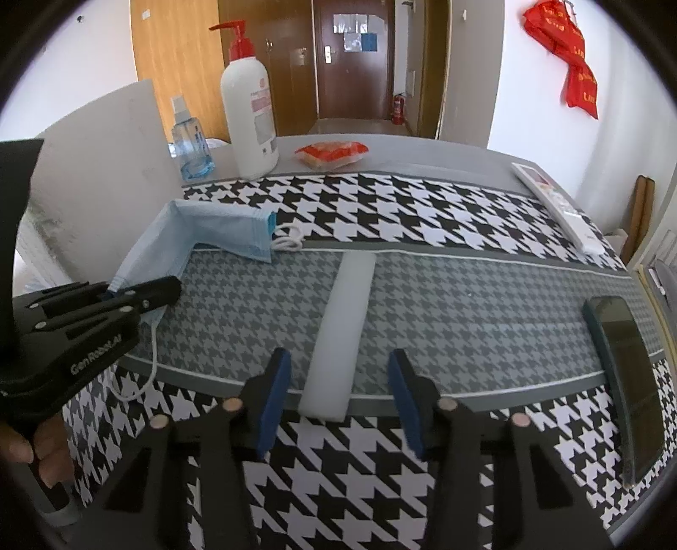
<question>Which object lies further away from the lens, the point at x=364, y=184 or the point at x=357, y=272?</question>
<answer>That would be the point at x=364, y=184.</answer>
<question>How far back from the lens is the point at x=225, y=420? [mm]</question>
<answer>It's about 62 millimeters away.</answer>
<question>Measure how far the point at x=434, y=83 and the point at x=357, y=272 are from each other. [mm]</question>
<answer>I'd say 2658 millimeters.</answer>
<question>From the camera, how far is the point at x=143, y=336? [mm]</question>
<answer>142 millimeters, roughly.</answer>
